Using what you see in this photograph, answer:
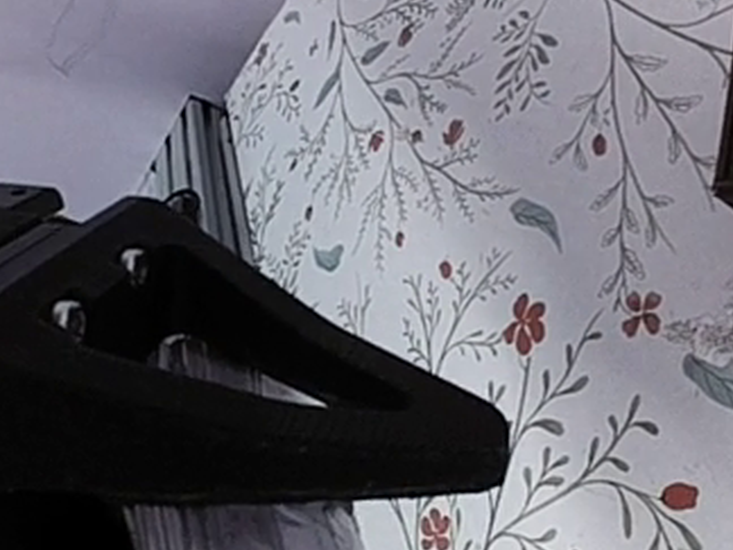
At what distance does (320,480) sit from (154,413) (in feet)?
0.076

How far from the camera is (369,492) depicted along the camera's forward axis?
0.326ft

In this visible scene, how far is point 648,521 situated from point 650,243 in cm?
8.1

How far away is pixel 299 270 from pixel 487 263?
0.446ft

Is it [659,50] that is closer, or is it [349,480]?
[349,480]

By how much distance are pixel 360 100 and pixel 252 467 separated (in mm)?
311

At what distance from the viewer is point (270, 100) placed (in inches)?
18.94

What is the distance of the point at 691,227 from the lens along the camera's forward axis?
20.6 cm

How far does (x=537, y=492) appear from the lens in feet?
0.735

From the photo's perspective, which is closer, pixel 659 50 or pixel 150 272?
pixel 150 272

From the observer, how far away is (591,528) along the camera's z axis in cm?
20.3

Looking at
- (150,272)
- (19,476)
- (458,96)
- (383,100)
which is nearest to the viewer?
(19,476)

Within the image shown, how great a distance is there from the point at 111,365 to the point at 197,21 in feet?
1.766

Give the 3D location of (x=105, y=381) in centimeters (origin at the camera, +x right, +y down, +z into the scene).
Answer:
(-3.2, 1.3, 8.9)

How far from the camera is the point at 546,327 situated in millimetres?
242

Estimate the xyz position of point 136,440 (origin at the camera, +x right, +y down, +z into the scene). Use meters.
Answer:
(-0.028, 0.020, 0.089)

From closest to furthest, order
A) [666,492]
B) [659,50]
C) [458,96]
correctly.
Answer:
[666,492]
[659,50]
[458,96]

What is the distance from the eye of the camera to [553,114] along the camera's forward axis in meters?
0.267

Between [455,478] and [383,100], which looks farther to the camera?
[383,100]

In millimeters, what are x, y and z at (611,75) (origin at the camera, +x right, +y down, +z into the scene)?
(83, -68, 248)

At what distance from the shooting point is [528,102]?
27.9cm

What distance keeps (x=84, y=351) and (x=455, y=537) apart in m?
0.183

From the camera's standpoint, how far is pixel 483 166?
291 mm
